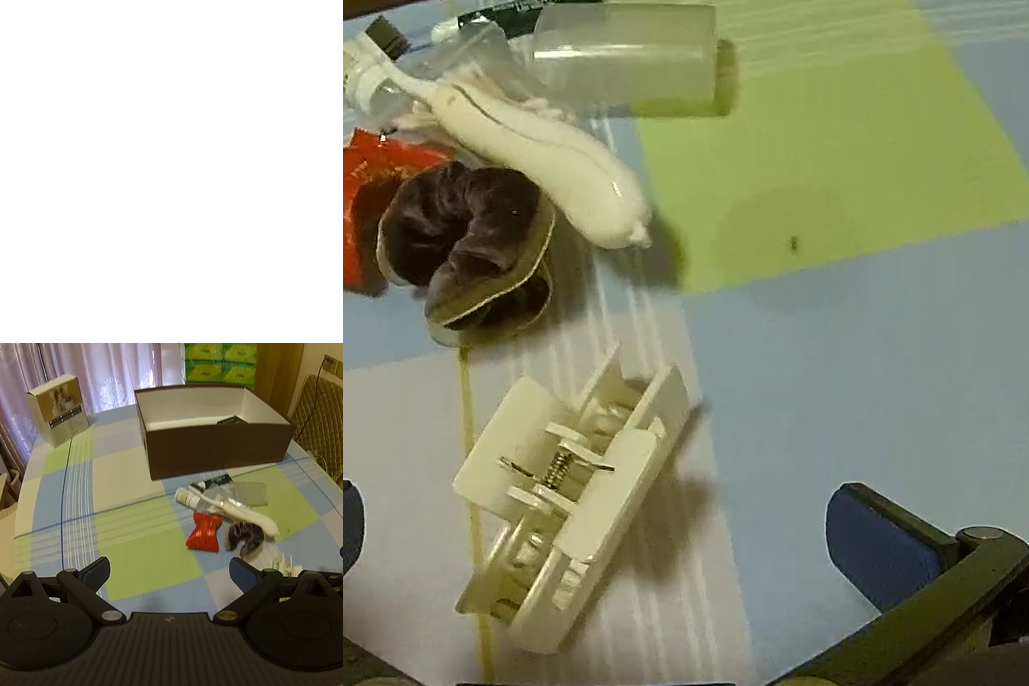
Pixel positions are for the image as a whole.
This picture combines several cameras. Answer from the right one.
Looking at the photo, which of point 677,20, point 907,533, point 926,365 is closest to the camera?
point 907,533

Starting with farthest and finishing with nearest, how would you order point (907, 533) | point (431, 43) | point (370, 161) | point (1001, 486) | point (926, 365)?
point (431, 43)
point (370, 161)
point (926, 365)
point (1001, 486)
point (907, 533)

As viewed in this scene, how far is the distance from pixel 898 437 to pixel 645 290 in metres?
0.10

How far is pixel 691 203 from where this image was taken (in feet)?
0.86

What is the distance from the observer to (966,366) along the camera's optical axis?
0.22 meters

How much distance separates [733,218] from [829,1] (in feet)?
0.46

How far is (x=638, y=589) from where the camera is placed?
19.6 cm

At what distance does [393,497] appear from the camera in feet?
0.69

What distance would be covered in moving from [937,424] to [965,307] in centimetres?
4.5

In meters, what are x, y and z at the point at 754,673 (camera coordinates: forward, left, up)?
(0.183, -0.021, -0.091)

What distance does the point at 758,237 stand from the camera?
25.4 cm

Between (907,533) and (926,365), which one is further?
(926,365)

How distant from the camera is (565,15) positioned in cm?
27.4

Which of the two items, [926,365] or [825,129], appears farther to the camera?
[825,129]

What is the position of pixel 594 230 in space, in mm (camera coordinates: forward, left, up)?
(217, 28, 34)

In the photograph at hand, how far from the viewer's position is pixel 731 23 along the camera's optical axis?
30.6cm

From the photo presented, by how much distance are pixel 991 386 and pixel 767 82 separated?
0.15 meters

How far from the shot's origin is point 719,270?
9.77 inches

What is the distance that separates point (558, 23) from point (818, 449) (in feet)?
0.65

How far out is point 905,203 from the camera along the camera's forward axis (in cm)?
25.7

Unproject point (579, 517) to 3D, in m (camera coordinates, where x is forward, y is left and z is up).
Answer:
(0.163, 0.024, -0.041)

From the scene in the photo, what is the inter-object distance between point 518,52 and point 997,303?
9.00 inches

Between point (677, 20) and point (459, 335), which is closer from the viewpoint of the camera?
point (459, 335)
